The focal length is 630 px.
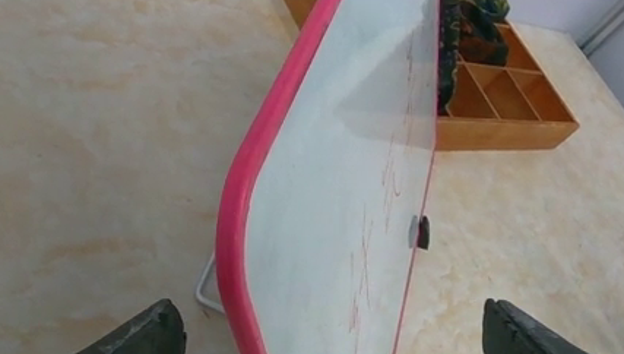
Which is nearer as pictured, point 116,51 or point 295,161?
point 295,161

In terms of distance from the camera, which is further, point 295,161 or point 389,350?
point 389,350

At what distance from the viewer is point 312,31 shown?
7.80 inches

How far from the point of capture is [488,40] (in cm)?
78.5

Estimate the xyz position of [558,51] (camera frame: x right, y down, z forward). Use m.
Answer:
(0.415, -0.208, 1.067)

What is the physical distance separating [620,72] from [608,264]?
0.553m

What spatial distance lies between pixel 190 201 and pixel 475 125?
341mm

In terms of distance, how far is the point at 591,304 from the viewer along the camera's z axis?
654 millimetres

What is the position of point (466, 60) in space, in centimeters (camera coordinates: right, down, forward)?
(18.0, -13.3, 74.2)

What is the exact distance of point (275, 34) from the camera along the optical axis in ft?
2.151

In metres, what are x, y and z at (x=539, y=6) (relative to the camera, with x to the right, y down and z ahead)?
(0.370, -0.274, 1.038)

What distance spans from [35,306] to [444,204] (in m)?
0.400

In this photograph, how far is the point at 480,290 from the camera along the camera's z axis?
57.5 cm

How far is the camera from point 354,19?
237mm

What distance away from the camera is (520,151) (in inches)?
30.75

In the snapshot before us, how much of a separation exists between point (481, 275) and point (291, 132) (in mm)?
456

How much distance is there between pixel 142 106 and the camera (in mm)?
499

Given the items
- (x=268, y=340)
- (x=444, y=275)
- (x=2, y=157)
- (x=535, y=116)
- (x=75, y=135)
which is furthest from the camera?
(x=535, y=116)

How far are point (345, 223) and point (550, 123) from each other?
58.1cm

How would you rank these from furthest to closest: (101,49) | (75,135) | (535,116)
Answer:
1. (535,116)
2. (101,49)
3. (75,135)

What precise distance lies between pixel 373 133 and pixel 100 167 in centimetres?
22.7

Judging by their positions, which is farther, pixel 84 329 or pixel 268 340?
pixel 84 329

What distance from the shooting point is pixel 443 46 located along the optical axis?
684mm
